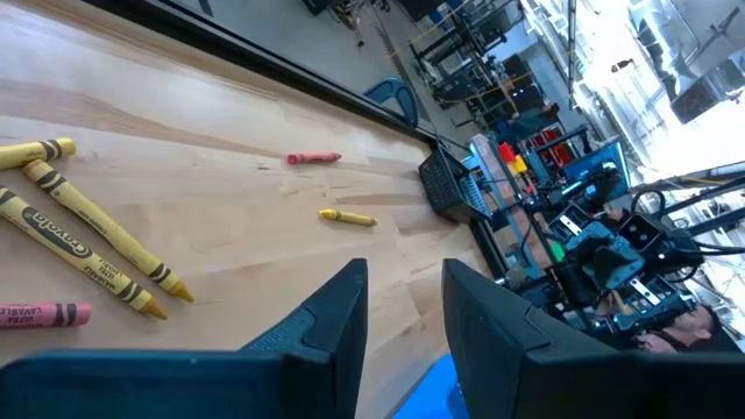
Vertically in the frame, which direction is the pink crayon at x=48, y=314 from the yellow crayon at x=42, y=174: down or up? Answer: down
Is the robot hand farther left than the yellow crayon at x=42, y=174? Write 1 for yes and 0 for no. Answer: 0
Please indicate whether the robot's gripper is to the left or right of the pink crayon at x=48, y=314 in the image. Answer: right
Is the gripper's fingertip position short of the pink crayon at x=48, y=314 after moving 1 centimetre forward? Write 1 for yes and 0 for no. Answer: 1
